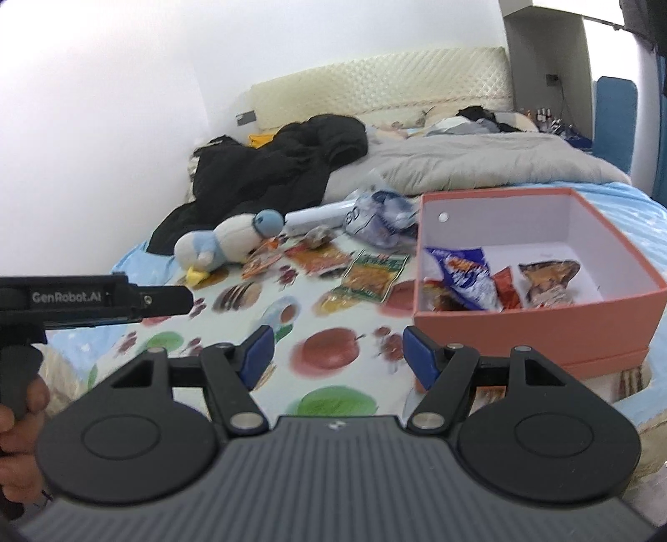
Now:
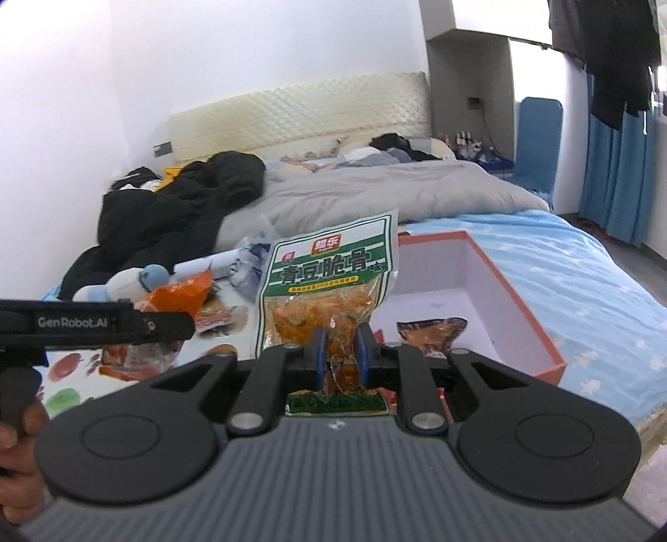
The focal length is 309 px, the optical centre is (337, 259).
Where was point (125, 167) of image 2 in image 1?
[206, 136]
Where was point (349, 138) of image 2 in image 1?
[435, 109]
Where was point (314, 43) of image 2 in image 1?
[394, 17]
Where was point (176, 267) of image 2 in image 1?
[287, 216]
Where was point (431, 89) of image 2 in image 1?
[511, 64]
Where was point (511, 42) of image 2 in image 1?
[585, 21]
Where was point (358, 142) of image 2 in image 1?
[445, 113]
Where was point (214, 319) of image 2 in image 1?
[333, 263]
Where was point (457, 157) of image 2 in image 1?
[541, 132]
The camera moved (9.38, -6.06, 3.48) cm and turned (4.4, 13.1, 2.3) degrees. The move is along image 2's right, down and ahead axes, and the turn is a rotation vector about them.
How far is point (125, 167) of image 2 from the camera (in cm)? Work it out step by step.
In image 1: (206, 136)
Lens distortion: too large to triangulate
Estimated depth ≈ 192.1 cm
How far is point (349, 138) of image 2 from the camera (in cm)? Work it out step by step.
In image 1: (435, 109)
Lens distortion: too large to triangulate
Estimated depth ≈ 188.6 cm
